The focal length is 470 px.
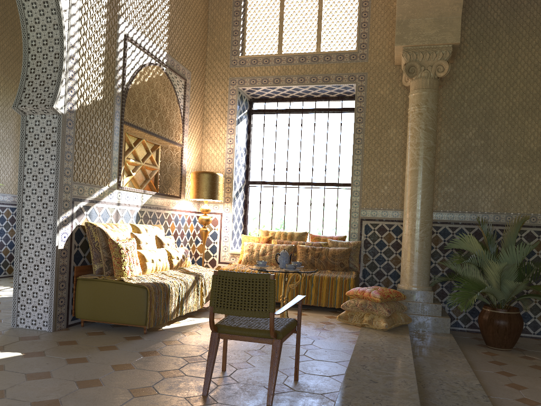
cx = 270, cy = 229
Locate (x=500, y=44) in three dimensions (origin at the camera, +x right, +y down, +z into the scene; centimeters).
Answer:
(482, -387, 979)

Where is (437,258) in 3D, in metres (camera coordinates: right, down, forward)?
(3.59, 0.63, 10.07)

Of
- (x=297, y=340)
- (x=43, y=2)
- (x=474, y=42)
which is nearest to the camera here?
(x=297, y=340)

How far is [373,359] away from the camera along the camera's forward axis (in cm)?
605

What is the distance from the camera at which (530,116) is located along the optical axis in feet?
31.6

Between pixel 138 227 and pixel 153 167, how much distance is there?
182 cm

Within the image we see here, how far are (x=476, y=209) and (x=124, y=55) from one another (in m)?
7.56

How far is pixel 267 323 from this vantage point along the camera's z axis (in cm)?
482

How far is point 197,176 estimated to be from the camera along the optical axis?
10.3 metres

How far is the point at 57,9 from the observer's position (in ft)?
21.3

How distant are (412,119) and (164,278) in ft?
19.0

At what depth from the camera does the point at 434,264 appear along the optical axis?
1008 centimetres

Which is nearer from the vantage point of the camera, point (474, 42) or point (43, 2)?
point (43, 2)

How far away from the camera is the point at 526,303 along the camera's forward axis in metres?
9.62

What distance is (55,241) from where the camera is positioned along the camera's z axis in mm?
6630

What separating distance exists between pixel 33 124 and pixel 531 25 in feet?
31.7

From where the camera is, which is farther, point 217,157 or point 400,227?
point 217,157

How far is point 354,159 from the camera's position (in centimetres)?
1054

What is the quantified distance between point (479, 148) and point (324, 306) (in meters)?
4.68

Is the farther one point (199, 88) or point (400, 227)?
point (199, 88)

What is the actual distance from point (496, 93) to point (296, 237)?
5205mm

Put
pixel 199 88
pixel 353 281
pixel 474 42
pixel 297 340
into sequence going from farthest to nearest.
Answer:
pixel 199 88 > pixel 474 42 > pixel 353 281 > pixel 297 340

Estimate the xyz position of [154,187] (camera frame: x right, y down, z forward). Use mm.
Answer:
(-2437, -877, 9829)
